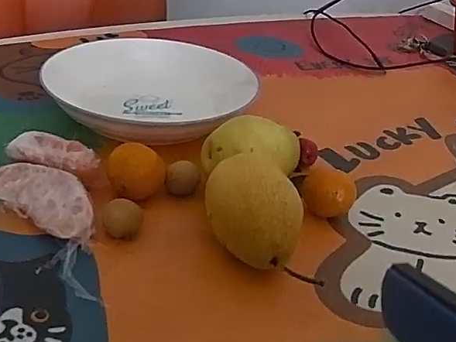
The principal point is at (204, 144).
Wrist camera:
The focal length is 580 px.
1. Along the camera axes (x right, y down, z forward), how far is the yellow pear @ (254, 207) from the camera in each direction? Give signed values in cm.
(3.7, 4.6, 34.5)
